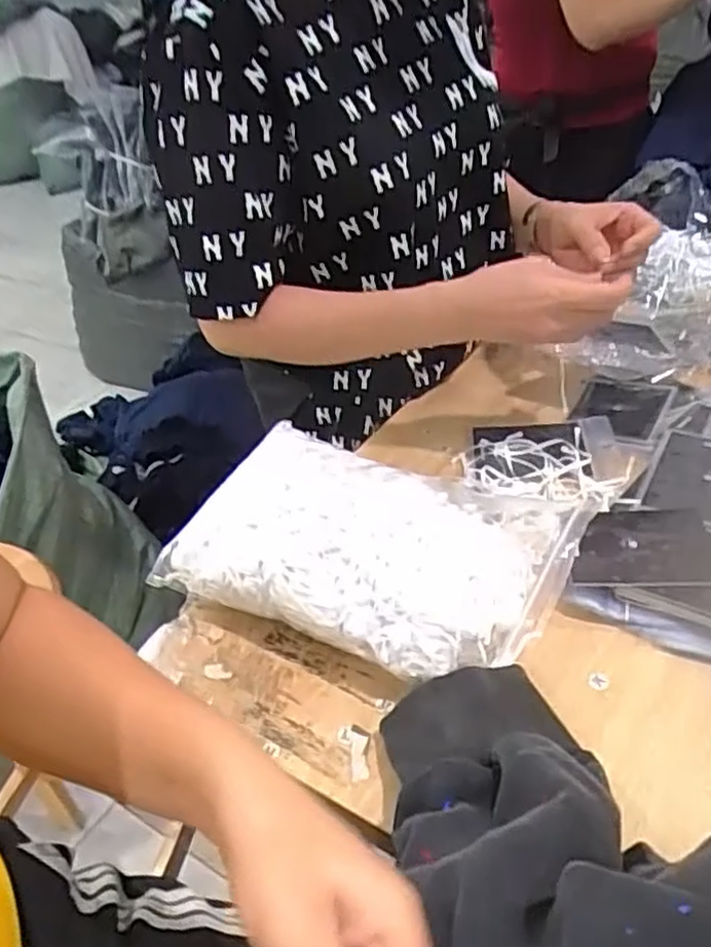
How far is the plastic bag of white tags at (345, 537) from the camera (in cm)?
52.9
